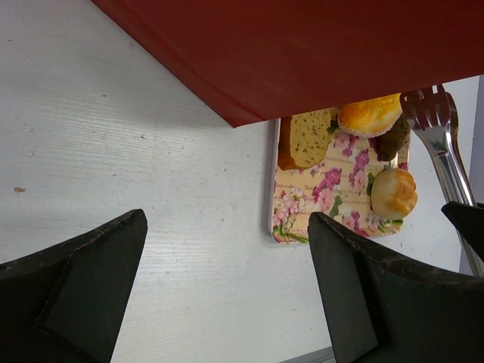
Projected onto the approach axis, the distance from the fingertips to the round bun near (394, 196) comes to 7.4in.
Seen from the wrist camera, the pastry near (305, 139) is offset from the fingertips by 3.4in to the right.
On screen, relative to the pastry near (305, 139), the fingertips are lower.
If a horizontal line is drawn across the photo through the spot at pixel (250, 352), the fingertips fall above it.
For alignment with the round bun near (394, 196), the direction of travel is right.
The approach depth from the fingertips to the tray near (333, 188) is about 7.2in.
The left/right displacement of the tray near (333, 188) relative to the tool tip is 5.6in to the right.
